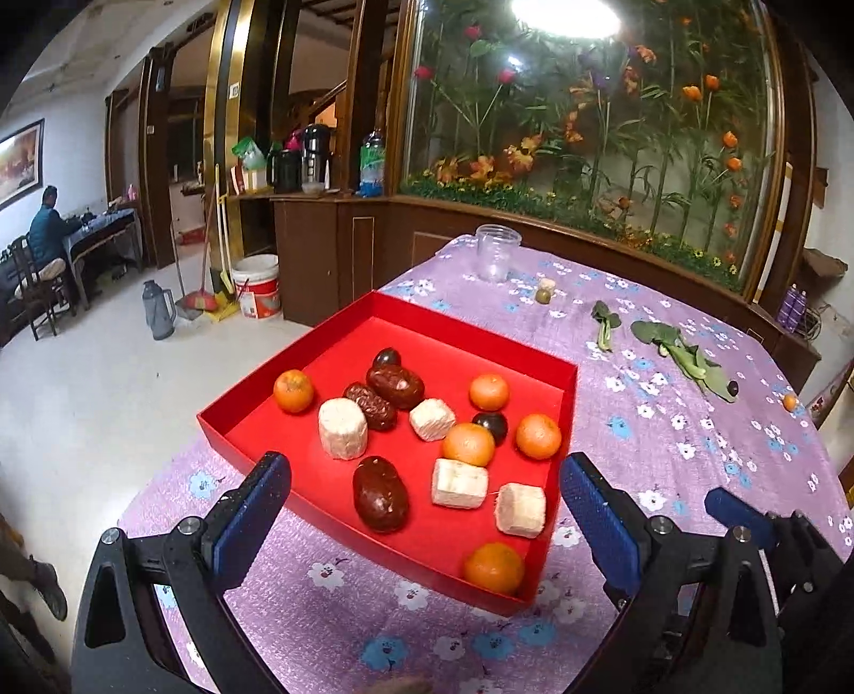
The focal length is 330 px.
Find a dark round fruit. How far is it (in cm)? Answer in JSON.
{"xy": [493, 423], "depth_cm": 24.0}
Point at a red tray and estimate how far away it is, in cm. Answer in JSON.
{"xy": [446, 350], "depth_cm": 33.9}
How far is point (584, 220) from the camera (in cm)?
120.6
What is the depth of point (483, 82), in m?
1.01
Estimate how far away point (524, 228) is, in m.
1.25
